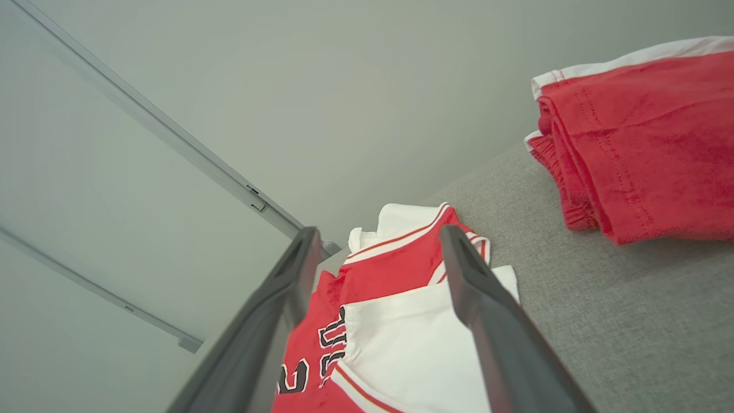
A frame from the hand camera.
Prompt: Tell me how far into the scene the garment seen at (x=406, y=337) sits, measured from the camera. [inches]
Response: 8.5 inches

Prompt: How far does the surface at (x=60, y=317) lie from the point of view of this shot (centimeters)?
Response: 104.8 centimeters

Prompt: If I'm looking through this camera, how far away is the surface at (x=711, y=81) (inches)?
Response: 5.8 inches

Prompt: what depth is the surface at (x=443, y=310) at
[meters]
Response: 0.214 meters

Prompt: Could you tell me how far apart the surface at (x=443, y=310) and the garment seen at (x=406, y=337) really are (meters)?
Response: 0.032 meters

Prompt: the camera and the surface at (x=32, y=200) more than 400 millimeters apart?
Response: yes

